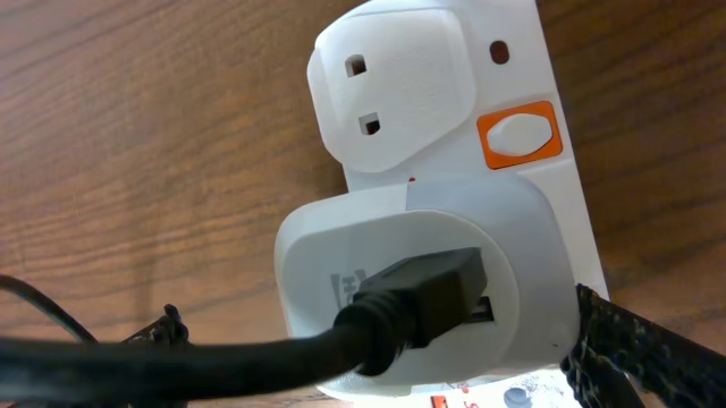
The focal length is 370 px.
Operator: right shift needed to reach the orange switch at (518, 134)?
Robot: Yes.
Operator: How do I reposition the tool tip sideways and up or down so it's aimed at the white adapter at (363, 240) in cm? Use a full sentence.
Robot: Relative to where the gripper currently aims, the white adapter at (363, 240) lies 0.1 cm right and 3.0 cm up.
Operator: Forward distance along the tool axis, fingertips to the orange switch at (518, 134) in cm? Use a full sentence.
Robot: The orange switch at (518, 134) lies ahead of the gripper tips, along the gripper axis, by 2.6 cm.
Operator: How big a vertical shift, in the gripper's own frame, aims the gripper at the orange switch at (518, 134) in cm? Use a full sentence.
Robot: In the gripper's frame, the orange switch at (518, 134) sits relative to its pointing line, up or down, at 4.7 cm up.
